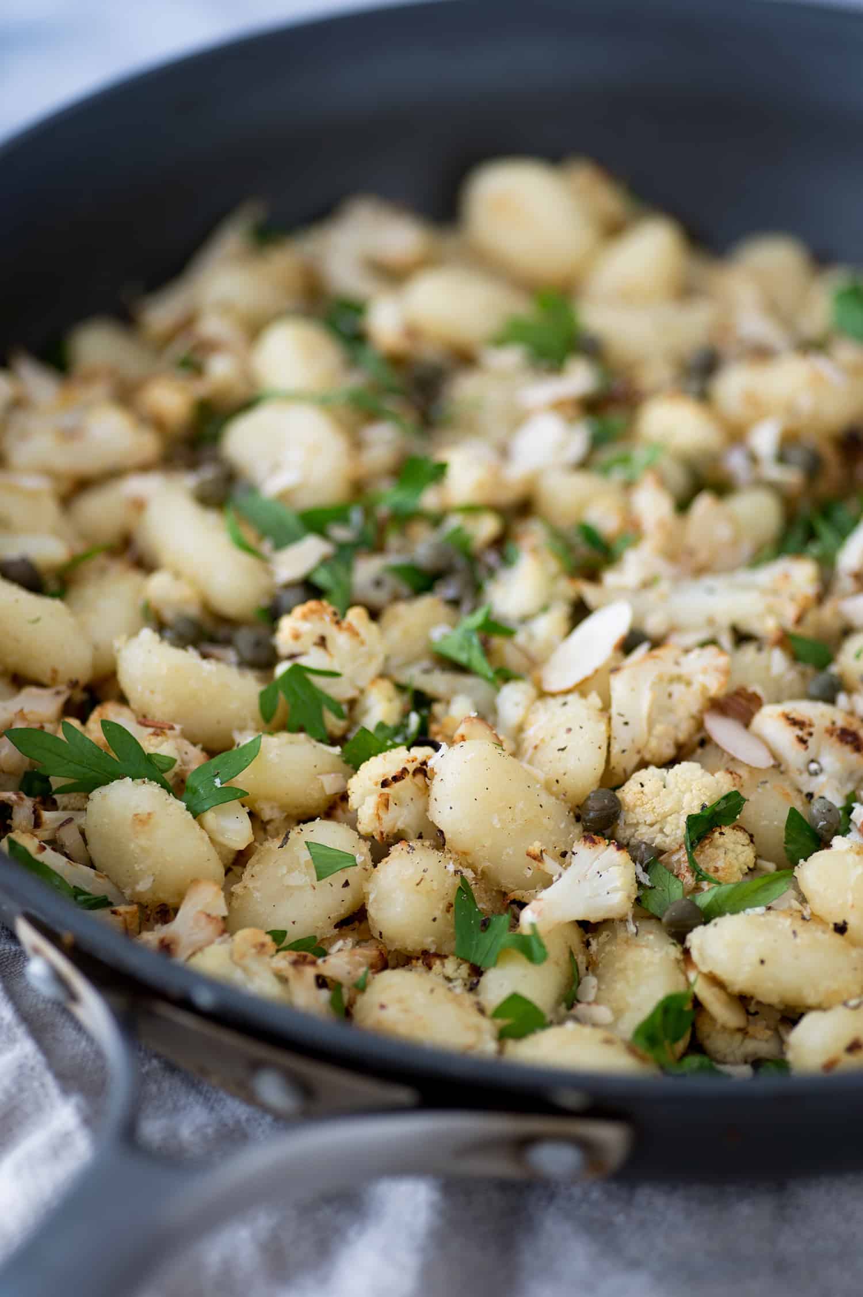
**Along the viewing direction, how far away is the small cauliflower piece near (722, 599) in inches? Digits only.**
13.9

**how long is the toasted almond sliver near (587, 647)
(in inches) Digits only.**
0.8

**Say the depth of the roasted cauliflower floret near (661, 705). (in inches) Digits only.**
13.0

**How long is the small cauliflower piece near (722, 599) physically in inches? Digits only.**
1.5

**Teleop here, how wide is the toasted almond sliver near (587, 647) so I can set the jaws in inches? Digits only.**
0.3

